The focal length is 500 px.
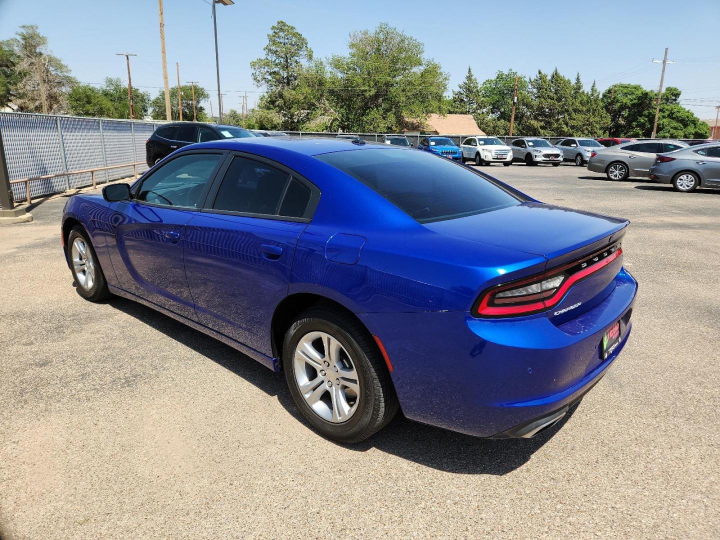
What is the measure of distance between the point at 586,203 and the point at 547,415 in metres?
11.4

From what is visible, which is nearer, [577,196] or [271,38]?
[577,196]

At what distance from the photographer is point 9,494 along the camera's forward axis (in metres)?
2.41

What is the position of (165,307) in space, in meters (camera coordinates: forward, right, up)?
(3.94, -1.52, -0.29)

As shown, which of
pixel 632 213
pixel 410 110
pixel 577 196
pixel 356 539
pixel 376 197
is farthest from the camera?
pixel 410 110

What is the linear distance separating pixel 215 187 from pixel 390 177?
1276 mm

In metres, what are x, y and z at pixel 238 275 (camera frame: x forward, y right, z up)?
(3.12, -0.75, -0.03)

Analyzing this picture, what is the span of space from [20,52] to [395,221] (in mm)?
89800

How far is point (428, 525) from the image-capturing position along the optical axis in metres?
2.22

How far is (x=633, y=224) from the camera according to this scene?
32.2 ft

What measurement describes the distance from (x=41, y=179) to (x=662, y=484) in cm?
1469

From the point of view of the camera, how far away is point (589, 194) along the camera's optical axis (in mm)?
14414

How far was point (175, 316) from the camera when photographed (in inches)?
152

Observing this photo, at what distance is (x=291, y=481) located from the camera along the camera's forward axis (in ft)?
8.23

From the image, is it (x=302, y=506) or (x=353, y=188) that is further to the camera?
(x=353, y=188)

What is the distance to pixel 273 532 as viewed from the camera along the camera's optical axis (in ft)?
7.18

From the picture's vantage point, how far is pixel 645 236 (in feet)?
28.6

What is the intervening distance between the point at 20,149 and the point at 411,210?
13.1 metres

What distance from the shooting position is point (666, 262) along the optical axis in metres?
6.86

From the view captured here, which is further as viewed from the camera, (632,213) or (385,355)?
(632,213)

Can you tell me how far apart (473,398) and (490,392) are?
85mm

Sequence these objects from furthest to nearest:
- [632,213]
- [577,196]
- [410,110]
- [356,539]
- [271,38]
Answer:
[271,38], [410,110], [577,196], [632,213], [356,539]

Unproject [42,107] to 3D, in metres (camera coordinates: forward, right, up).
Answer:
(65.81, -41.42, 21.21)
